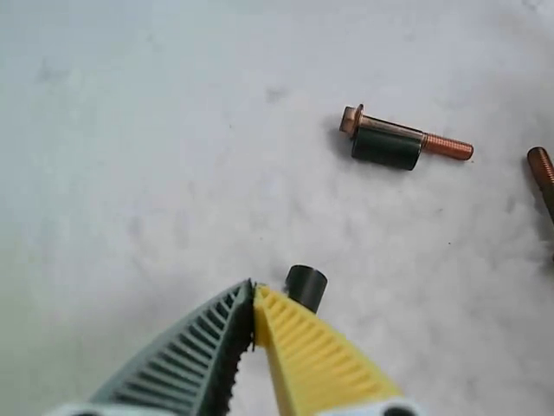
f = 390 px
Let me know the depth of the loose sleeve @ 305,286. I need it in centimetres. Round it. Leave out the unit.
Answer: 16
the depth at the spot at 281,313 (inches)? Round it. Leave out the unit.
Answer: 4
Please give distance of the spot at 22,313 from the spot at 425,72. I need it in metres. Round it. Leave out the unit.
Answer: 0.25
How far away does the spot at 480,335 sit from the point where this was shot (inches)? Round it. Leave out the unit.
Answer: 6
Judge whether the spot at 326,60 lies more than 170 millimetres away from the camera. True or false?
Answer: True
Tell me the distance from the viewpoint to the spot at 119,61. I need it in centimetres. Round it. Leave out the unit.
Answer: 24
